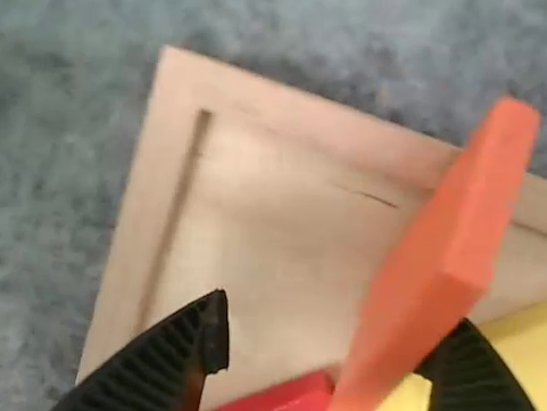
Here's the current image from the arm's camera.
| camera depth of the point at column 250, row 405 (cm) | 13.8 |
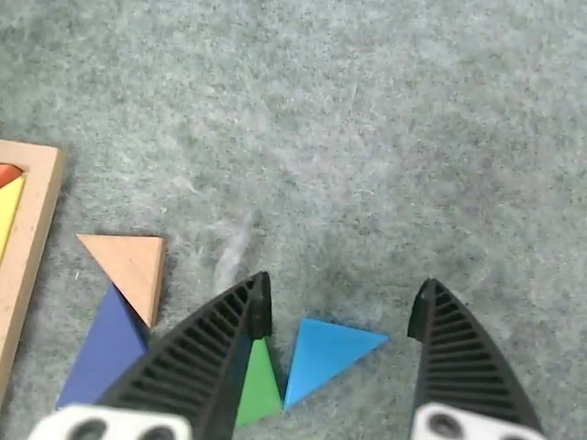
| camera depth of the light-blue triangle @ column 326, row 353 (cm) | 16.8 |
